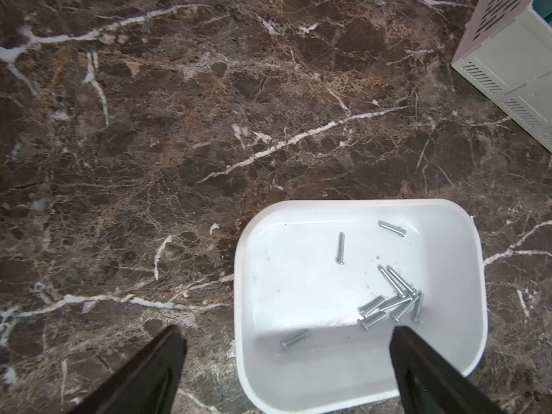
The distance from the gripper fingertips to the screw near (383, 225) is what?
8.7 inches
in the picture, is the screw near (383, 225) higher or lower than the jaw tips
higher
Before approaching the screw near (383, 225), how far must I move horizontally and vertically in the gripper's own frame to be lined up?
right 4.6 inches and down 2.3 inches
